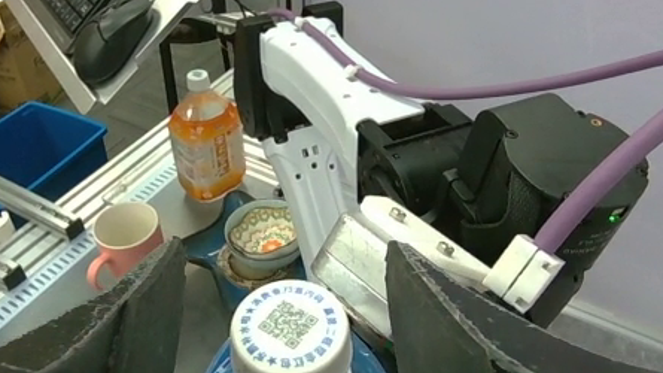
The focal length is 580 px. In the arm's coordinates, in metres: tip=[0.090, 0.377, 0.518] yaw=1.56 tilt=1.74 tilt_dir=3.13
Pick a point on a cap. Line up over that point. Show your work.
Cap: at (291, 339)
Where the gripper would land: (286, 272)
Gap right in the image ~ 0.001 m
Gap up in the image ~ -0.020 m
Image right, in the arm's axes = (cos(yaw), sin(yaw)) = (cos(1.56), sin(1.56)) = (0.011, 1.000)
Image up, in the arm's axes = (-sin(yaw), cos(yaw)) = (-1.000, 0.011)
Move = gap right * image right + gap up * image up = 0.001 * (0.011, 1.000) + (-0.020) * (-1.000, 0.011) = (0.020, 0.001) m
New position = tip + move = (0.090, 0.377) + (0.020, 0.001) = (0.110, 0.378) m
Length of the move = sqrt(0.020**2 + 0.001**2) = 0.02002 m
Lined up before the move (within 0.02 m)? 0.02002 >= 0.02, so no
